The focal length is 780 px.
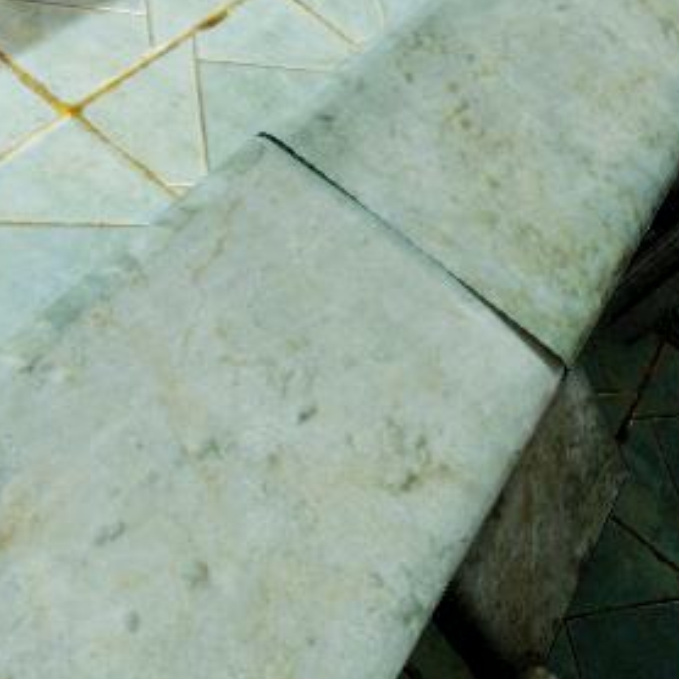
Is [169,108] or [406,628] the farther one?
[169,108]

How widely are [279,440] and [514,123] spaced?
1.00 metres

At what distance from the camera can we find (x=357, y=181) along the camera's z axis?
165 centimetres

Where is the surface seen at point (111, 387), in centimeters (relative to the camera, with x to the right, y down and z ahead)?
(-37, 7, 134)

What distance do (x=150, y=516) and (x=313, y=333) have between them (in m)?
0.42

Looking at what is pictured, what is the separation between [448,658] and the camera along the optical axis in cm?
1175

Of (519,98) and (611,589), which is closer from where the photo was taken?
(519,98)

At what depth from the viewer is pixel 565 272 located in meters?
1.70

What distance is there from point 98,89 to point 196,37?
386mm

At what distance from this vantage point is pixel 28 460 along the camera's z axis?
1.26 meters

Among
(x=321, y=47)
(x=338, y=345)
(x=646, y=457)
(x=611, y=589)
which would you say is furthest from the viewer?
(x=646, y=457)

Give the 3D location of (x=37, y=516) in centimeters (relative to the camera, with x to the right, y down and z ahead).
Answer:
(-44, 25, 123)

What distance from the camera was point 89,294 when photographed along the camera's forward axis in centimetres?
139

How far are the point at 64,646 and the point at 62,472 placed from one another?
0.24m

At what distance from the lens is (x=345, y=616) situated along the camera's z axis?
4.23 feet

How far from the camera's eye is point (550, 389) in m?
1.58

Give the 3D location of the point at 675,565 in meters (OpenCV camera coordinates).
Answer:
(5.72, 3.74, 13.31)

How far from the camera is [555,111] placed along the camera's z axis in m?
1.91

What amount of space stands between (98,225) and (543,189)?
1157 mm

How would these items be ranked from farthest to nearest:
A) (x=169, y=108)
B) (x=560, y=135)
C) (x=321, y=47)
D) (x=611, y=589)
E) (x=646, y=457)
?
(x=646, y=457) > (x=611, y=589) > (x=321, y=47) > (x=169, y=108) > (x=560, y=135)

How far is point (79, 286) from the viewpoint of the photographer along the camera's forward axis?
140cm

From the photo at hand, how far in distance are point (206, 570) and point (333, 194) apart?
0.77m

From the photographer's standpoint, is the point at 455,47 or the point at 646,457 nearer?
the point at 455,47
